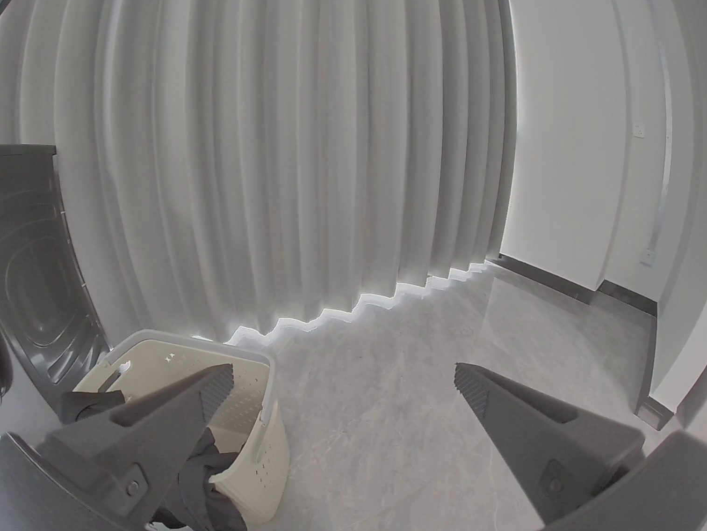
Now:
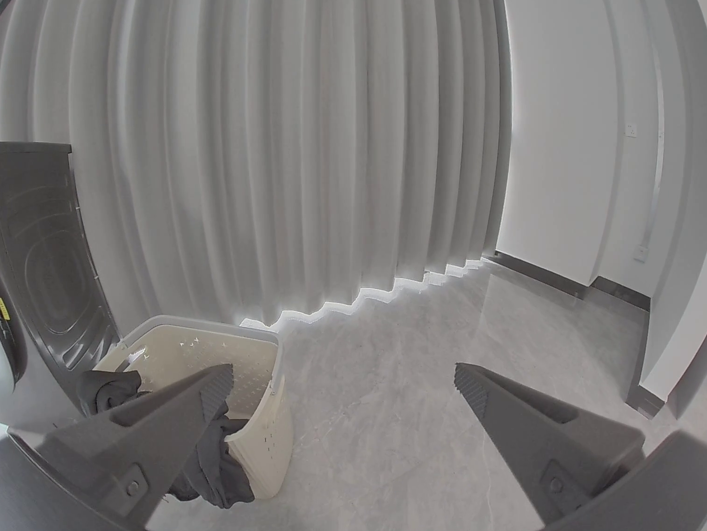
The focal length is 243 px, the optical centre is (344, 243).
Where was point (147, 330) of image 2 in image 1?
[132, 345]
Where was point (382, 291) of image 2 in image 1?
[383, 297]
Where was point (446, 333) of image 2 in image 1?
[451, 342]
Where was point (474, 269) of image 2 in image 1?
[478, 272]
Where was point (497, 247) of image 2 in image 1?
[501, 250]
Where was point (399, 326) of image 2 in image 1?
[401, 335]
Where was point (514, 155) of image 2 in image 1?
[519, 155]
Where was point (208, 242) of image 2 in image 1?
[199, 248]
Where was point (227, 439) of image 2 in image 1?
[213, 480]
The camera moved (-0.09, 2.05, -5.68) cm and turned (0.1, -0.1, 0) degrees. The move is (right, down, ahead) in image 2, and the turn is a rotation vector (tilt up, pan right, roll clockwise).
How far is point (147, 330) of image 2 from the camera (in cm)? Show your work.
In image 1: (132, 345)
Lens distortion: too large to triangulate
Depth by eye ~ 47.2 cm
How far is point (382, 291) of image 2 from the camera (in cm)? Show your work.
In image 1: (383, 297)
Lens distortion: small
Corrected for the turn = (383, 297) rotated by (-0.1, 0.1, 0) degrees = (383, 297)
Shift in y = 297 - 291 = 6 px, too small to triangulate
Depth by eye ~ 129.5 cm
